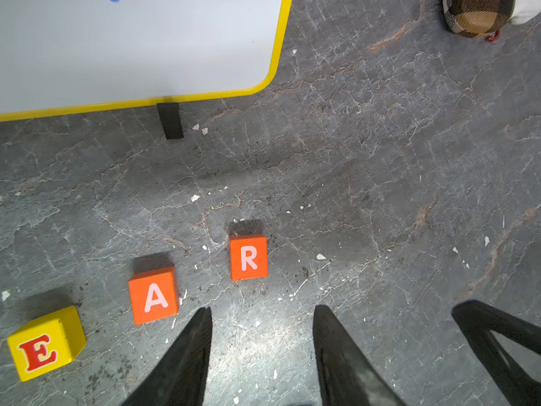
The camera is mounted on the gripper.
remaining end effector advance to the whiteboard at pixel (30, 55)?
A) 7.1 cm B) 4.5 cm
A) 7.1 cm
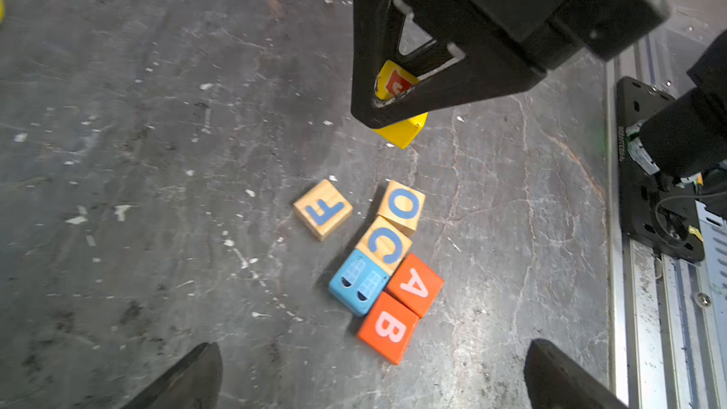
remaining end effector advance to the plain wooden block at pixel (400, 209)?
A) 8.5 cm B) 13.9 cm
B) 13.9 cm
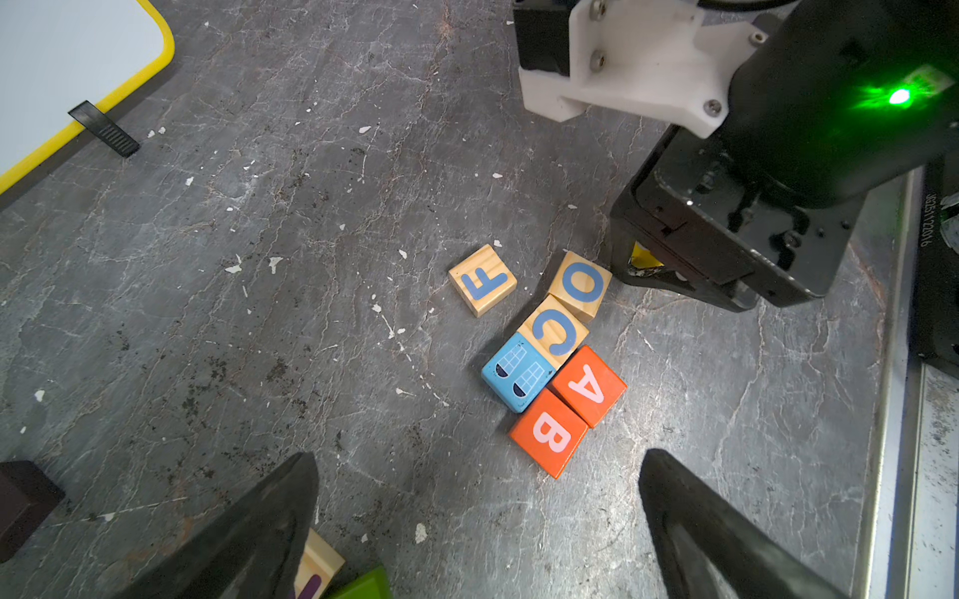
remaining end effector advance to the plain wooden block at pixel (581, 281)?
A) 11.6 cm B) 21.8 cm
A) 11.6 cm
